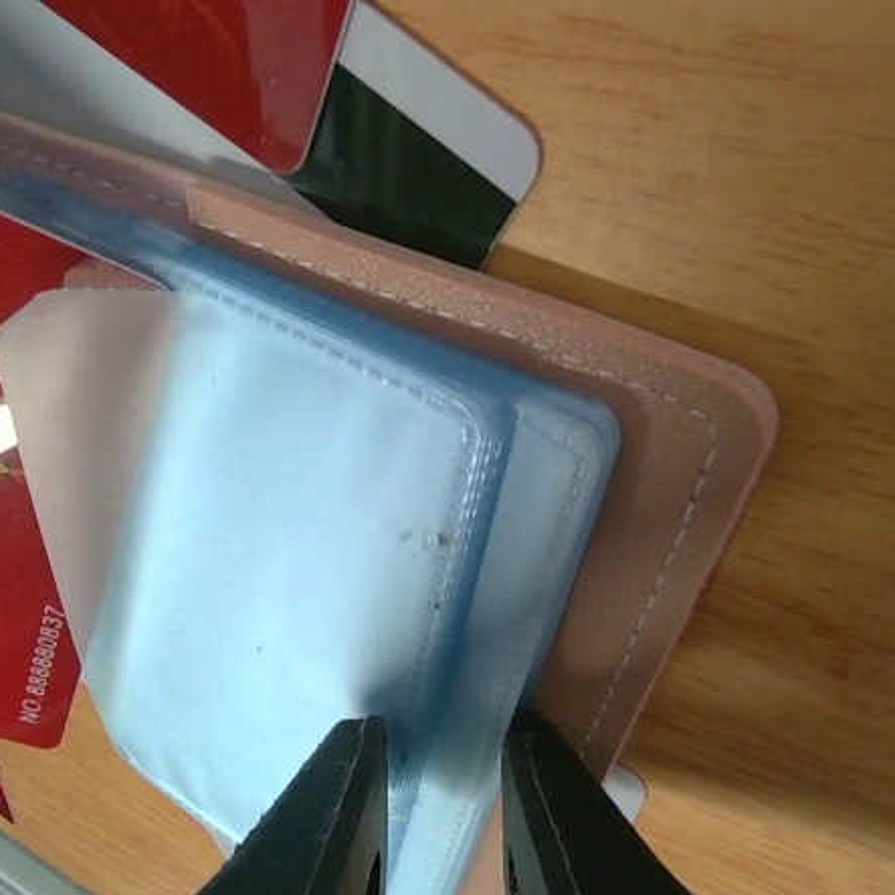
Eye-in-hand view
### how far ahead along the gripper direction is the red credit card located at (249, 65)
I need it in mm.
8 mm

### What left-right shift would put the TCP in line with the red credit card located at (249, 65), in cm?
left: 1.7 cm

